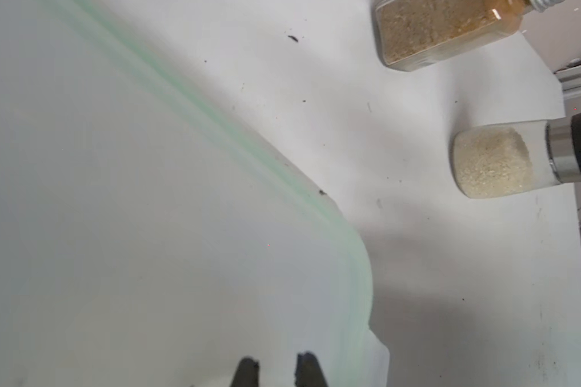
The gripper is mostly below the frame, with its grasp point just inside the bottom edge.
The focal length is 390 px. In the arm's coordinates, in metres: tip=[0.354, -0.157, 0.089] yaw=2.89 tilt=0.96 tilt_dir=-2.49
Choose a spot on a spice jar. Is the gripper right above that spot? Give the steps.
Spice jar: pixel (467, 4)
Going straight down, the gripper lands at: (138, 326)
Gap right in the image ≈ 0.176 m
Gap up in the image ≈ 0.173 m
Image right, in the arm's axes = (cos(yaw), sin(yaw)) = (cos(2.89), sin(2.89)) = (-0.969, 0.249)
Image up, in the arm's axes = (-sin(yaw), cos(yaw)) = (-0.249, -0.969)
Move = gap right × image right + gap up × image up = 0.176 × (-0.969, 0.249) + 0.173 × (-0.249, -0.969) = (-0.214, -0.124) m
Target = tip + move = (0.354, -0.157) + (-0.214, -0.124) = (0.140, -0.281) m
Length of the move = √((-0.214)² + (-0.124)²) = 0.247 m
Lined up (within 0.02 m)? 0.247 ≥ 0.02, so no
